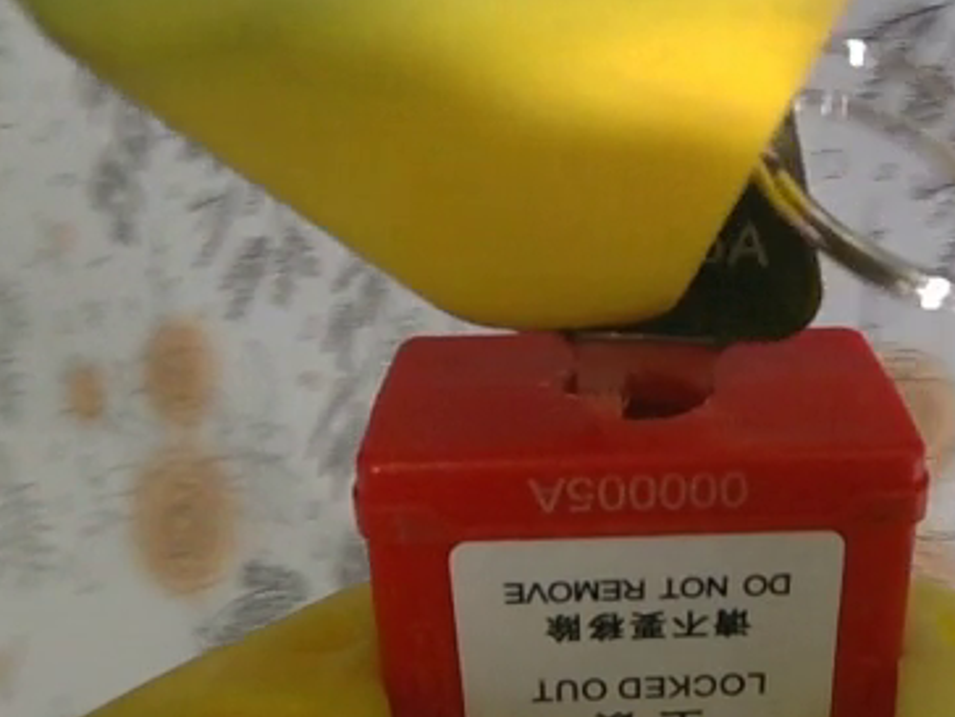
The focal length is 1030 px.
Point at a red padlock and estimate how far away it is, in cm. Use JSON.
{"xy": [641, 584], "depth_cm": 6.9}
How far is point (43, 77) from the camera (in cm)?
32.2
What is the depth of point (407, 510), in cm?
6.7
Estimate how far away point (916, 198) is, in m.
0.214
